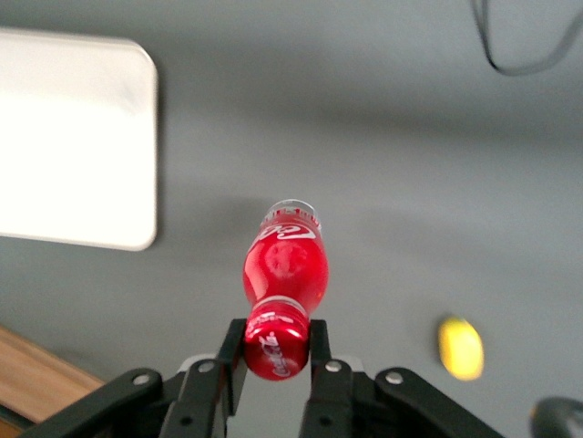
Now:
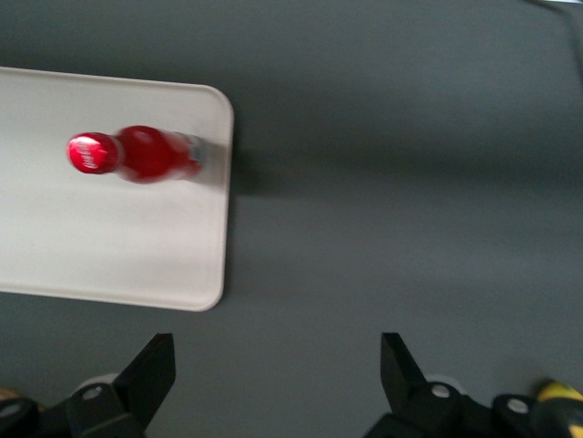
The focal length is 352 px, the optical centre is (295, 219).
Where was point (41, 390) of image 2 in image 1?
[7, 315]
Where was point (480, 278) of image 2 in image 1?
[386, 223]
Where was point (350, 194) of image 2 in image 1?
[264, 144]
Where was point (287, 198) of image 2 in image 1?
[208, 147]
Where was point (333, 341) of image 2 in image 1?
hidden
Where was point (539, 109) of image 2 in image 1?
[440, 62]
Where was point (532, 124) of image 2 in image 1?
[433, 77]
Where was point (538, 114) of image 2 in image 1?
[439, 67]
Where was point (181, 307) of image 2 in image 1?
[121, 245]
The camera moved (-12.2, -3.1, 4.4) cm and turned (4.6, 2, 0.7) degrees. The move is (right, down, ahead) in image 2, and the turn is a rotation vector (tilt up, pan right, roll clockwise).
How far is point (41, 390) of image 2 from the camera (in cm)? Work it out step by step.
In image 1: (7, 315)
Lens distortion: small
Corrected for the turn = (7, 315) rotated by (-4.6, -2, -0.7) degrees = (-21, 353)
Disparity in x = -21 - 41 = -62 px
Pixels from centre = -21 - 295 = -316 px
Depth = (focal length * move right - pixels from centre * move ahead) / disparity = (352 * (-12.2) - (-316) * 4.4) / (-62) = (-4294.4 - (-1390.4)) / (-62) = -2904 / (-62) = 46.8 cm
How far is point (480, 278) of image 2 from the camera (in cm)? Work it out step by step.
In image 1: (386, 223)
Lens distortion: small
Corrected for the turn = (386, 223) rotated by (-4.6, -2, -0.7) degrees = (374, 250)
Disparity in x = 374 - 480 = -106 px
Pixels from centre = 374 - 295 = 79 px
Depth = (focal length * move right - pixels from centre * move ahead) / disparity = (352 * (-12.2) - 79 * 4.4) / (-106) = (-4294.4 - 347.6) / (-106) = -4642 / (-106) = 43.8 cm
